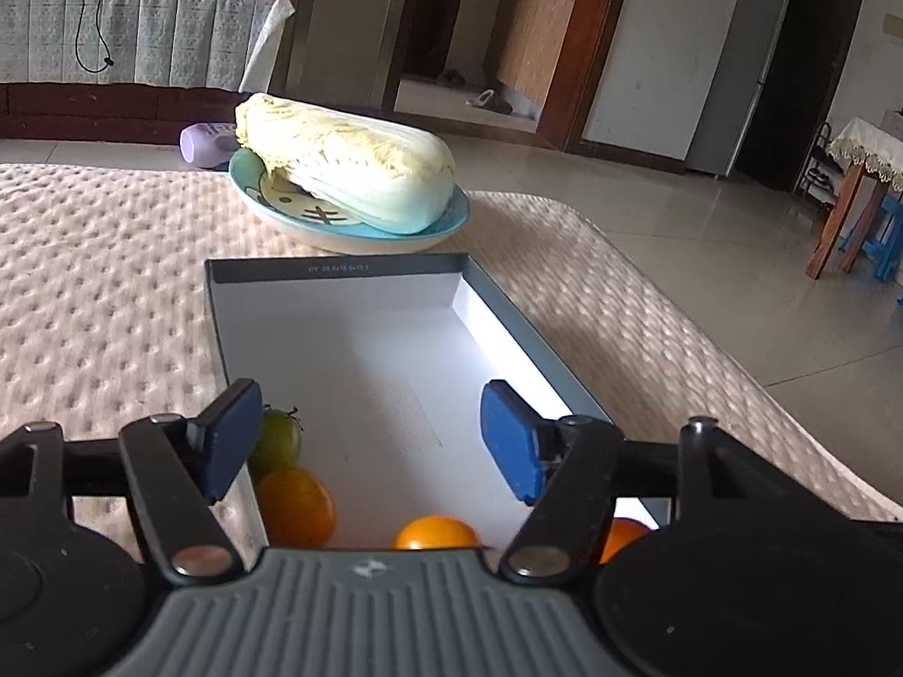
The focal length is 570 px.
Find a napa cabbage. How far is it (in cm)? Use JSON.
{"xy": [346, 170], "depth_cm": 43.5}
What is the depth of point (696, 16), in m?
2.37
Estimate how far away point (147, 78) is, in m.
1.56
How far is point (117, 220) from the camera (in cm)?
40.3
